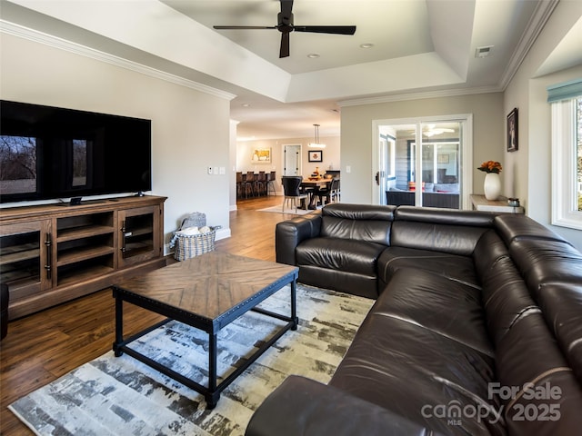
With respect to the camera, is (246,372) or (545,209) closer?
(246,372)

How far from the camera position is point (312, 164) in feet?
43.2

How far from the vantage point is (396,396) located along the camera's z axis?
3.55ft

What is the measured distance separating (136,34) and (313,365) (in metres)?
3.44

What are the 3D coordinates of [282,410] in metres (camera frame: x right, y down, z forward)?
(-0.02, 0.50, 0.84)

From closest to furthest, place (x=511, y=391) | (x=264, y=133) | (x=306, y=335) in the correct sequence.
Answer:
1. (x=511, y=391)
2. (x=306, y=335)
3. (x=264, y=133)

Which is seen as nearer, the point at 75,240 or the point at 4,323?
the point at 4,323

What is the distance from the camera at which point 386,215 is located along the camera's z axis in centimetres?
345

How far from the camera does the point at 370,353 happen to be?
52.3 inches

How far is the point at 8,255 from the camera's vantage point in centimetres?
257

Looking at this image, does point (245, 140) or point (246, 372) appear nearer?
point (246, 372)

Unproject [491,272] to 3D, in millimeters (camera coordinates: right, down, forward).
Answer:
(1235, 333, 1980)

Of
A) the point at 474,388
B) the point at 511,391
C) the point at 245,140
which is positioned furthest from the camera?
the point at 245,140

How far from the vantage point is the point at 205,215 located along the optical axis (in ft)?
16.7

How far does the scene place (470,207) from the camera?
4953 mm

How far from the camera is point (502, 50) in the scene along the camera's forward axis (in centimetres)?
330

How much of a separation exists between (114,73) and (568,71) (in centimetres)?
455

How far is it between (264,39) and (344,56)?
129 centimetres

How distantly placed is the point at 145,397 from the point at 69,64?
10.7ft

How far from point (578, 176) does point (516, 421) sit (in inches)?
120

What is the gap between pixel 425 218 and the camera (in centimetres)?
322

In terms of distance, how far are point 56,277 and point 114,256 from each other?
544 mm

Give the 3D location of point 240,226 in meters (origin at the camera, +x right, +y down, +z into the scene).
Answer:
(-1.04, 0.18, 6.64)
